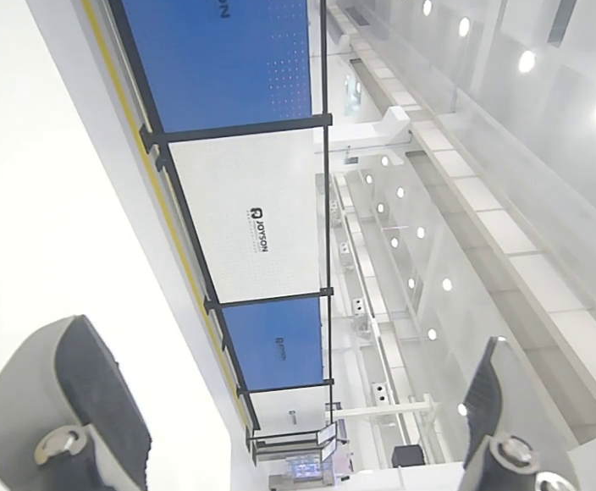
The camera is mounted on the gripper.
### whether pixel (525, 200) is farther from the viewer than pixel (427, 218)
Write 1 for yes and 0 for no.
0

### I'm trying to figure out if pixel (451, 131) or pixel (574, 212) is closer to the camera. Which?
pixel (574, 212)

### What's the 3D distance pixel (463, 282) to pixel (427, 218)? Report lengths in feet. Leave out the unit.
3.8

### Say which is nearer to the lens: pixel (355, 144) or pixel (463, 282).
pixel (463, 282)

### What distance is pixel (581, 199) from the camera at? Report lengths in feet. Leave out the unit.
12.2

